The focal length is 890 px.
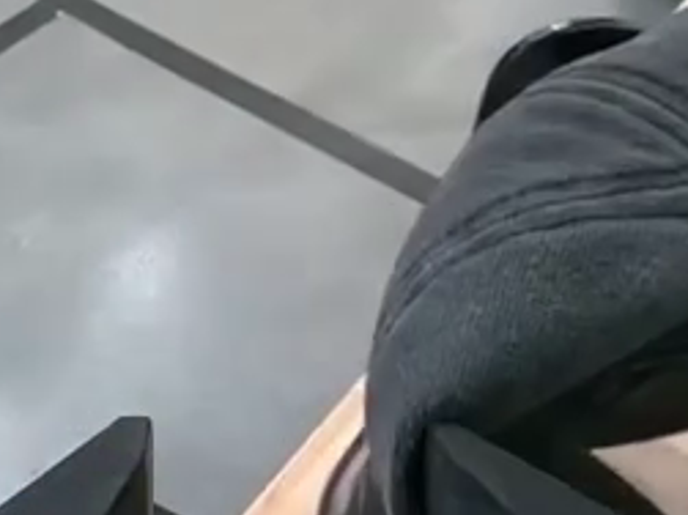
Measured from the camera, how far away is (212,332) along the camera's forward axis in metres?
1.339

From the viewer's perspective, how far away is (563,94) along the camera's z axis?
0.139 metres

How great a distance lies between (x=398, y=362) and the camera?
0.387 feet

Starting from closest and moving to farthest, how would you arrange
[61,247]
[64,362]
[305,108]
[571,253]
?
[571,253], [64,362], [61,247], [305,108]

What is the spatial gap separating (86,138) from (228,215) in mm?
319

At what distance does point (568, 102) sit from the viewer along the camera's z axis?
137 millimetres

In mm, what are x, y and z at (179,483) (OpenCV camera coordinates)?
(-224, 307, 1172)

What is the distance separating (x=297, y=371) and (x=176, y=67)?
73.5 cm

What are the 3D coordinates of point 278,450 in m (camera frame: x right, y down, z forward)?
(-0.094, 0.270, 1.226)

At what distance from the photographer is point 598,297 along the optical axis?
0.385 ft

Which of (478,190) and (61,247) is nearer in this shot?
(478,190)

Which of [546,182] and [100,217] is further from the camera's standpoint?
[100,217]

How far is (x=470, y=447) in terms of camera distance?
0.097 m

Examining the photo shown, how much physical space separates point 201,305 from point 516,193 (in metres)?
1.267

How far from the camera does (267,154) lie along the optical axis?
1.597 m

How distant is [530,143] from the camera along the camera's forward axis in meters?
0.133

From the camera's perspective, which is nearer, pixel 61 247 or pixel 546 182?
pixel 546 182

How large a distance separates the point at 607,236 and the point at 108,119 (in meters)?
1.591

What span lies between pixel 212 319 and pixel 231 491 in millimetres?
289

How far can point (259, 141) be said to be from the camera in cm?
162.1

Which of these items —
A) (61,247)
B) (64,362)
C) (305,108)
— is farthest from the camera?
(305,108)

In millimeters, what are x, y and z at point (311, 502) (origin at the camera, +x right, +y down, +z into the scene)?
(-11, 78, 278)

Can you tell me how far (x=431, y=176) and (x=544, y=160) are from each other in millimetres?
1485
